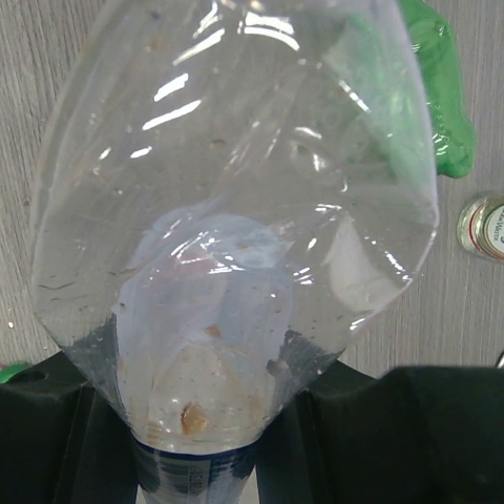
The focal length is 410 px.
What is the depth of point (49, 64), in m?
0.229
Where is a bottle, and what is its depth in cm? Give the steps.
Pixel: (500, 226)
Endpoints: (499, 196), (499, 260)
Span in the image = 260 - 196 = 64 px
Actual span ≈ 5.8 cm
Depth = focal length · actual span / span in the image = 410 · 5.8 / 64 = 37.2 cm
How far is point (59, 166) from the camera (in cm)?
24.8
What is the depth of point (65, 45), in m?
0.231
